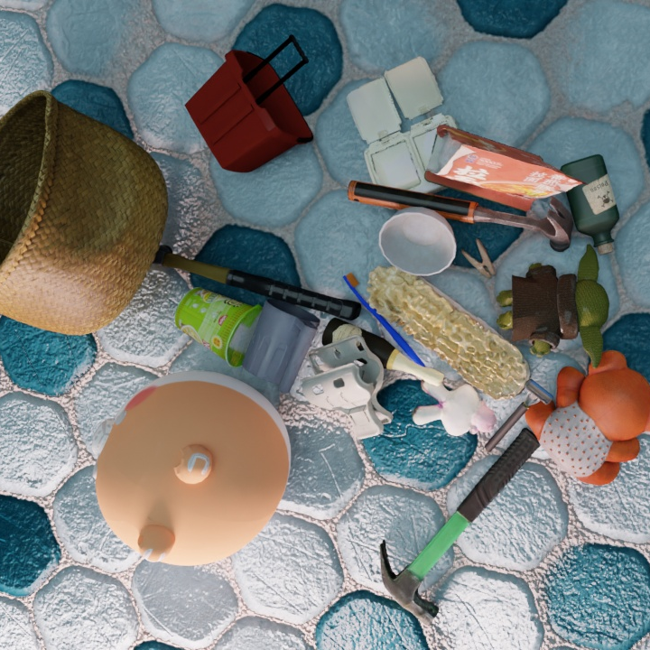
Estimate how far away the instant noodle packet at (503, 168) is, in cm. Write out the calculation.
Endpoints: (436, 137), (583, 183)
Actual span ≈ 19.6 cm
Span in pixels = √((583 - 436)² + (183 - 137)²) = 154 px
Focal length ≈ 830 px
Depth = focal length · actual span / span in pixels = 830 · 19.6 / 154 = 105.6 cm
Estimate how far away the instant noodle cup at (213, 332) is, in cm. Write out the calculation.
Endpoints: (175, 310), (250, 337)
Actual span ≈ 11.8 cm
Span in pixels = √((250 - 175)² + (337 - 310)²) = 80 px
Depth = focal length · actual span / span in pixels = 830 · 11.8 / 80 = 122.4 cm
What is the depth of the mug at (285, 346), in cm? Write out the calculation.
Endpoints: (296, 305), (263, 380)
Actual span ≈ 11.8 cm
Span in pixels = √((296 - 263)² + (380 - 305)²) = 82 px
Depth = focal length · actual span / span in pixels = 830 · 11.8 / 82 = 119.4 cm
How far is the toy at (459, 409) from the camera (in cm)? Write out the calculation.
Endpoints: (412, 414), (496, 418)
Actual span ≈ 12.1 cm
Span in pixels = √((496 - 412)² + (418 - 414)²) = 84 px
Depth = focal length · actual span / span in pixels = 830 · 12.1 / 84 = 119.6 cm
